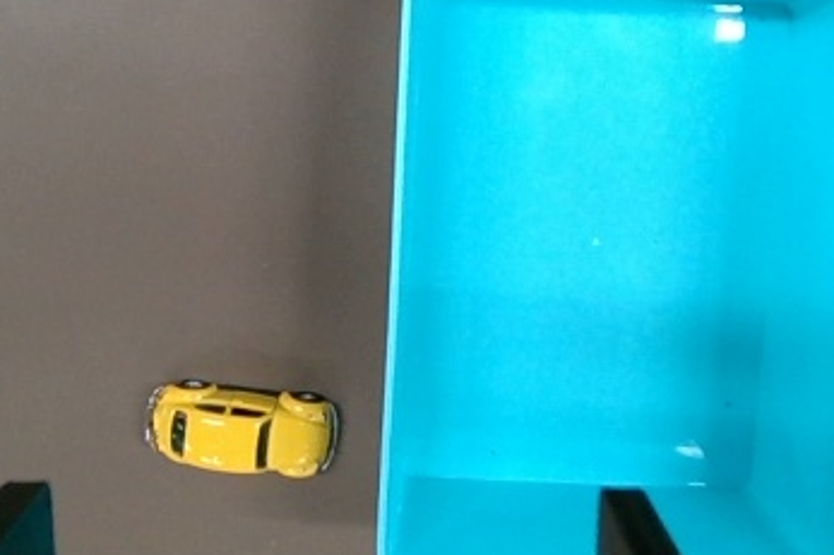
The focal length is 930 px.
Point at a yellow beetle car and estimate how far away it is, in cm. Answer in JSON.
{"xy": [210, 426], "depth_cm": 53.9}
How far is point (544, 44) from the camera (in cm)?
54.8
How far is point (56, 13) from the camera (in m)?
0.55
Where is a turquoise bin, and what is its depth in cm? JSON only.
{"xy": [642, 145], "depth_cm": 55.3}
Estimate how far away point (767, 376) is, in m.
0.54
